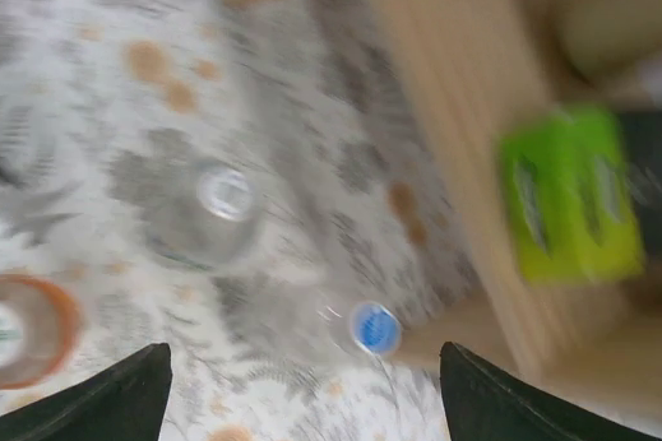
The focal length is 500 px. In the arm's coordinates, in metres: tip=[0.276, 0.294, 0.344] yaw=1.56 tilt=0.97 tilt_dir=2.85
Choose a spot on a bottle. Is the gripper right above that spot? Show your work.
Bottle: at (318, 325)
Going straight down, the gripper lands at: (174, 324)
Gap right in the picture ≈ 0.143 m
Gap up in the picture ≈ -0.002 m
Picture right, in the arm's axes = (cos(yaw), sin(yaw)) = (cos(1.56), sin(1.56)) = (0.011, 1.000)
Picture up, in the arm's axes = (-sin(yaw), cos(yaw)) = (-1.000, 0.011)
Move = gap right × picture right + gap up × picture up = 0.143 × (0.011, 1.000) + (-0.002) × (-1.000, 0.011) = (0.004, 0.143) m
New position = tip + move = (0.276, 0.294) + (0.004, 0.143) = (0.280, 0.437) m
Distance to move = √(0.004² + 0.143²) = 0.143 m
Lined up (within 0.02 m)? 0.143 ≥ 0.02, so no
